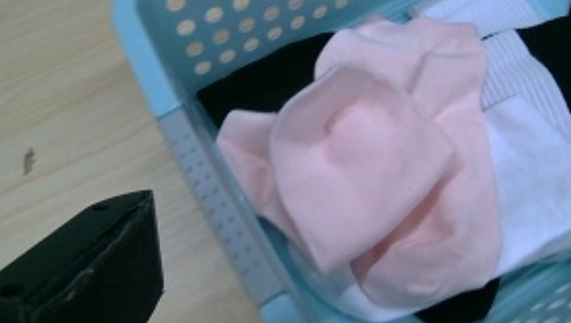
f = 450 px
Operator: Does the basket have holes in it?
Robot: Yes, it does.
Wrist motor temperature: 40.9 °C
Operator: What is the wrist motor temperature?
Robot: The wrist motor temperature is 40.9 °C.
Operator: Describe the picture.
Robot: A light blue plastic basket holds pink, white and black fabric items that look like socks, with a black gripper part at the lower left.
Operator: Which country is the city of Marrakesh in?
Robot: Marrakesh is in Morocco.
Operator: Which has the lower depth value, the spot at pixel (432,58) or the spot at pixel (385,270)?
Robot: spot at pixel (385,270)
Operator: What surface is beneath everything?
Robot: It is a light, wood-grained surface.
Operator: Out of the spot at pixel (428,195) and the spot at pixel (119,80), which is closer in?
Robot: spot at pixel (428,195)
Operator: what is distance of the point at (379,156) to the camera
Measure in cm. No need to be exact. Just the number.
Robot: 20
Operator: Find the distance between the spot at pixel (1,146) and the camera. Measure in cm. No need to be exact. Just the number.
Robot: 27
